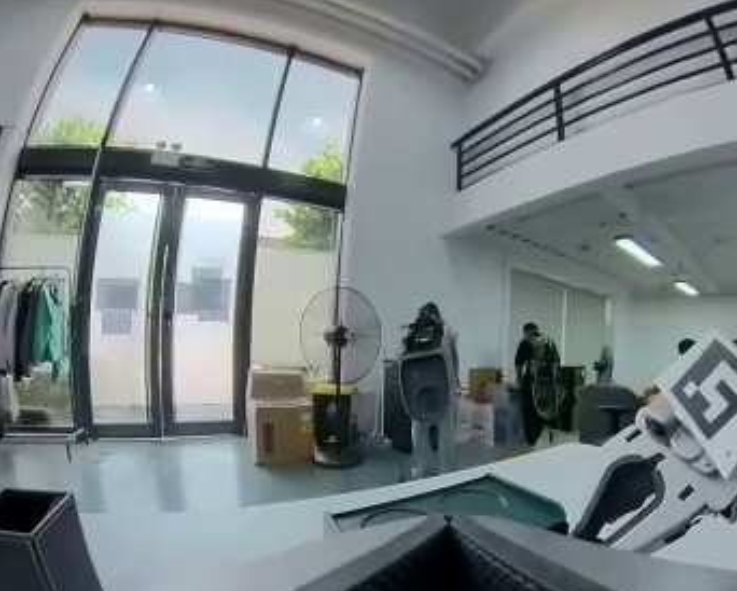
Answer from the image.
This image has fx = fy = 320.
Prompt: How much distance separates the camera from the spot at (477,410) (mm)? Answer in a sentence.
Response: The z-distance from the camera to the spot at (477,410) is 3280 mm.

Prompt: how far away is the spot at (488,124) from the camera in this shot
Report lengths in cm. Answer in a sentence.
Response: The spot at (488,124) sits 379.3 cm from the camera.

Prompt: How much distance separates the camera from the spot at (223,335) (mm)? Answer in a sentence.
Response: The z-distance from the camera to the spot at (223,335) is 3387 mm.

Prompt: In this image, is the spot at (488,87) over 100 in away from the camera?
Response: yes

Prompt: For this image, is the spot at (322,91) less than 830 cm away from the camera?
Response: yes

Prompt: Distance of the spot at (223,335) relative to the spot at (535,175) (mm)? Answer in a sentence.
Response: The estimated distance from the spot at (223,335) to the spot at (535,175) is 3532 mm.

